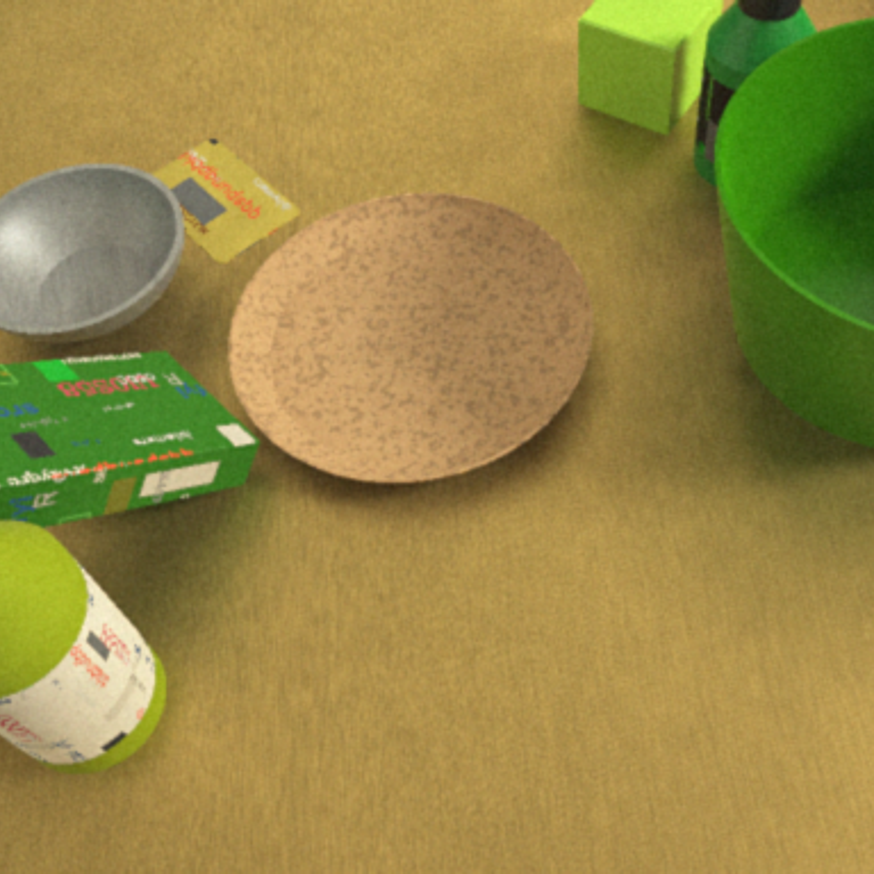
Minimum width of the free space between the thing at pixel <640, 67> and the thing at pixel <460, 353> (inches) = 4
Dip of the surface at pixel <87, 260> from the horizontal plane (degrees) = 1
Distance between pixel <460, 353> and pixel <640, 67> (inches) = 7
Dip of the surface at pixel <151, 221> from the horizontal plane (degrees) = 48
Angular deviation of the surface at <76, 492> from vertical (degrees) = 0
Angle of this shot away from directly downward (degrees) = 33
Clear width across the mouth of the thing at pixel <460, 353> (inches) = 7
